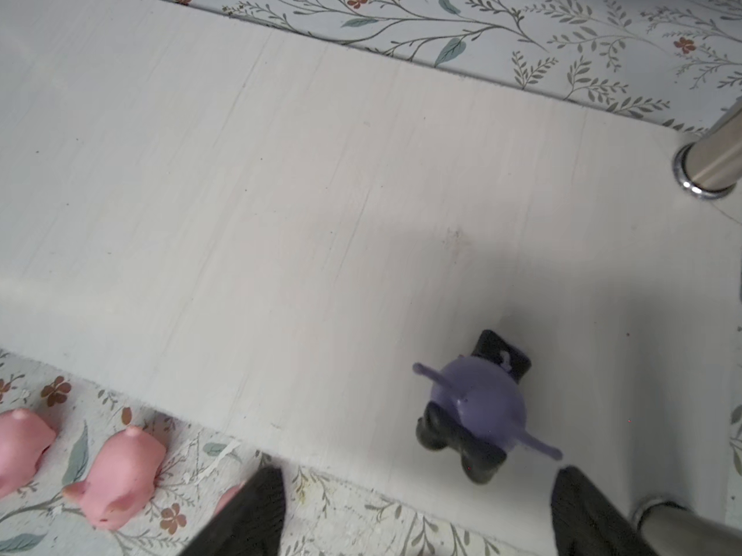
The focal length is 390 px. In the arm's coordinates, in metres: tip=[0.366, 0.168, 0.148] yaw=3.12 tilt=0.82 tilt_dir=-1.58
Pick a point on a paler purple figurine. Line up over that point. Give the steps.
Paler purple figurine: pixel (473, 420)
Where the gripper would land: (418, 459)
Offset right in the image ~ 0.019 m
Offset up in the image ~ 0.014 m
Image right, in the arm's axes = (cos(yaw), sin(yaw)) = (cos(3.12), sin(3.12)) = (-1.000, 0.022)
Image up, in the arm's axes = (-sin(yaw), cos(yaw)) = (-0.022, -1.000)
Move = offset right * image right + offset up * image up = 0.019 * (-1.000, 0.022) + 0.014 * (-0.022, -1.000) = (-0.019, -0.014) m
Target = tip + move = (0.366, 0.168) + (-0.019, -0.014) = (0.347, 0.154) m
Distance to move = sqrt((-0.019)**2 + (-0.014)**2) = 0.024 m
Lined up already (within 0.02 m)? 0.024 >= 0.02, so no
